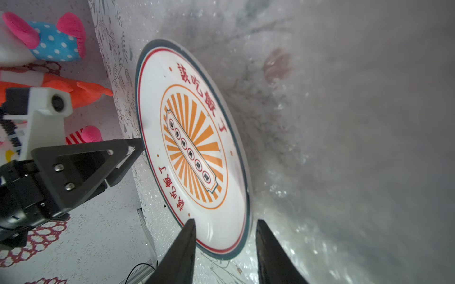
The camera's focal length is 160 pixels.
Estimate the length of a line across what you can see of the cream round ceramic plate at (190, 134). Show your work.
Real size: about 16.1 cm
Edges: (156, 39), (231, 257)
Size in the image = sqrt((231 - 156)^2 + (257 - 39)^2) = 231 px
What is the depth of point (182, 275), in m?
0.07
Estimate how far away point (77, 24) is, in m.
0.32
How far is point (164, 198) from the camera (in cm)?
20.8
